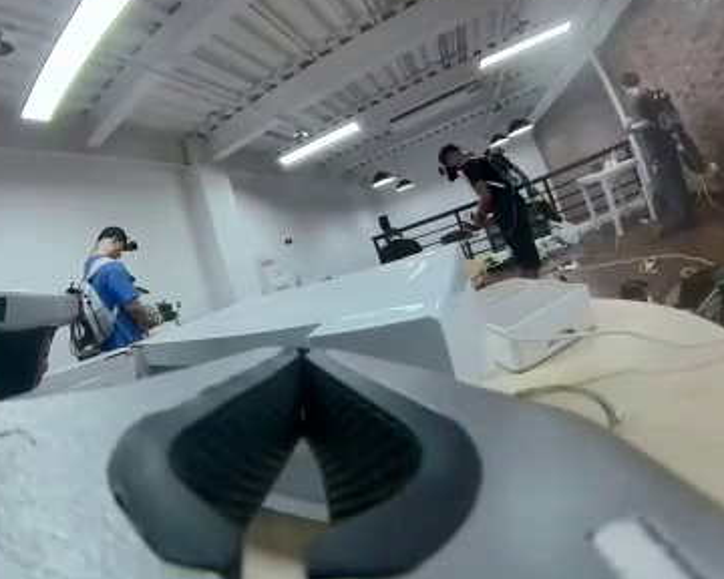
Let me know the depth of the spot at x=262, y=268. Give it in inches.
160.8 in.
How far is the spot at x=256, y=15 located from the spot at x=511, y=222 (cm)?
259.0 cm.
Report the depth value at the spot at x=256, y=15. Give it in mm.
1573 mm.
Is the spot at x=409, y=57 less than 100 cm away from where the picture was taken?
No.
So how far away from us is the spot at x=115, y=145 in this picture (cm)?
222.1 cm.
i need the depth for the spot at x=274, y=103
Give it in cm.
278.9 cm.
